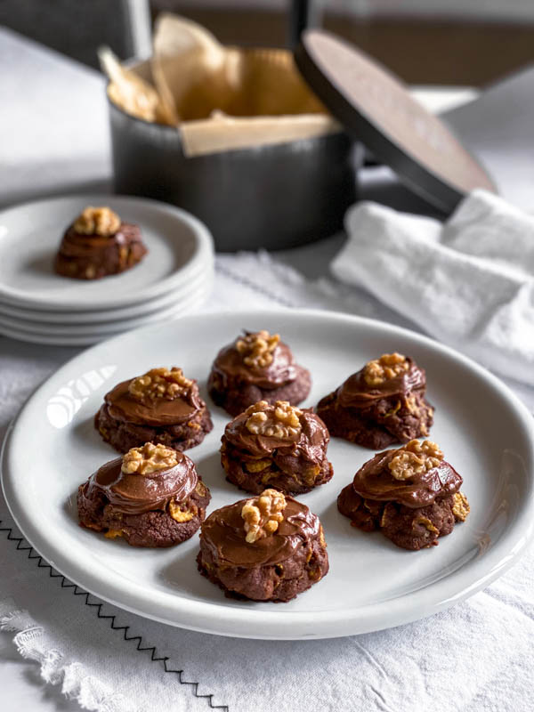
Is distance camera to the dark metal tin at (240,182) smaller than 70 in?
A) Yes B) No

A)

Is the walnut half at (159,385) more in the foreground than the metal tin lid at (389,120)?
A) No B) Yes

B)

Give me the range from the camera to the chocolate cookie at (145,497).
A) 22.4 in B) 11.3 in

A)

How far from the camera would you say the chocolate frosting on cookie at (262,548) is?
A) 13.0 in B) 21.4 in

B)

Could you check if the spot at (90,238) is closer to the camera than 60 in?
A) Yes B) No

A)

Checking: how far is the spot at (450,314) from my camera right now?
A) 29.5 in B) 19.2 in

A)

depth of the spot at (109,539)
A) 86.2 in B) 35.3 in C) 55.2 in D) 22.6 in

D)

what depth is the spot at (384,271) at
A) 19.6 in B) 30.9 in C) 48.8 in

B)

